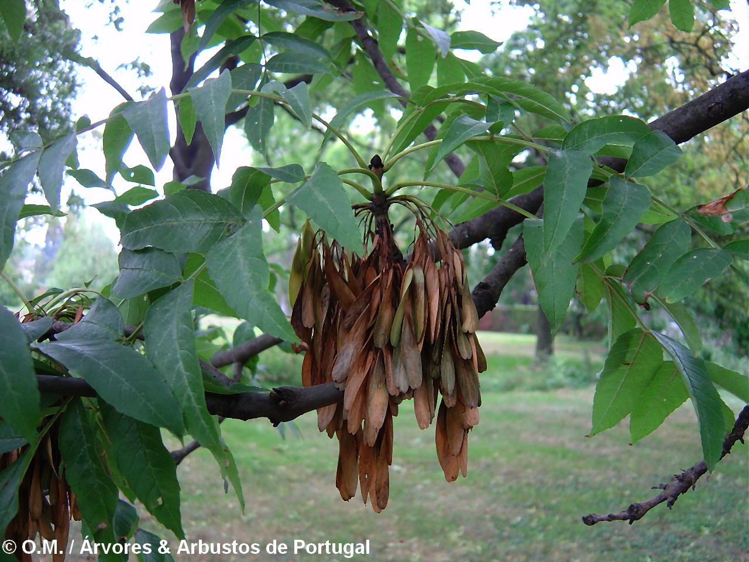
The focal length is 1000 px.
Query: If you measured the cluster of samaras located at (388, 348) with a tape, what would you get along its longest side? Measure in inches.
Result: 5
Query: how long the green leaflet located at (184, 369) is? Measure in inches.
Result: 4
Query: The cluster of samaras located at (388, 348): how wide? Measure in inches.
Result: 3
